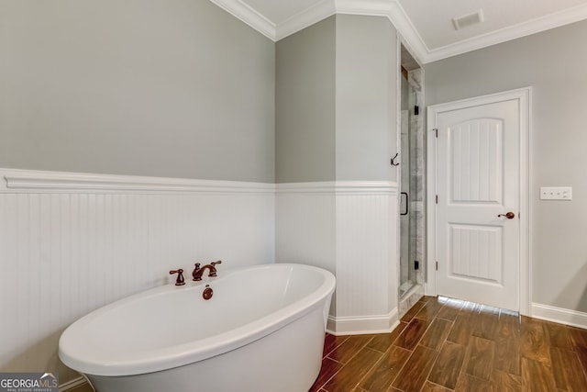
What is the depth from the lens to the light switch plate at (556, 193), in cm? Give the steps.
Edges: (539, 193), (572, 193)
Actual size across the line of sight ≈ 28.1 cm
Apparent size = 572 − 539 = 33 px
Focal length ≈ 260 px
Distance = focal length × actual size / apparent size = 260 × 28.1 / 33 = 221.4 cm
